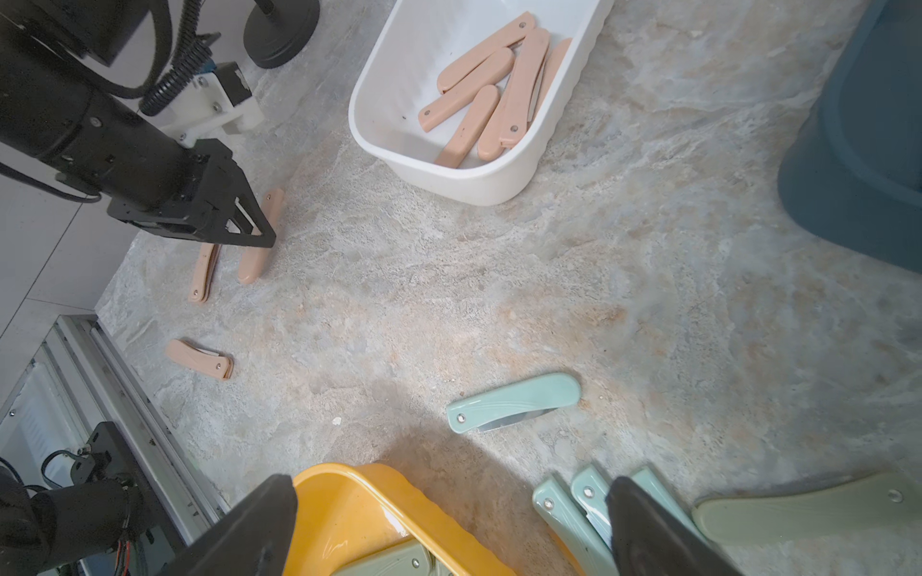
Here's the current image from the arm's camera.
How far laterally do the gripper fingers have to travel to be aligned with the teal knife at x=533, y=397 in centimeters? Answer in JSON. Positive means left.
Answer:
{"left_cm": -5.9}
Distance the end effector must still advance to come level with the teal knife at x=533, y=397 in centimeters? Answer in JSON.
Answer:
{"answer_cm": 11.7}
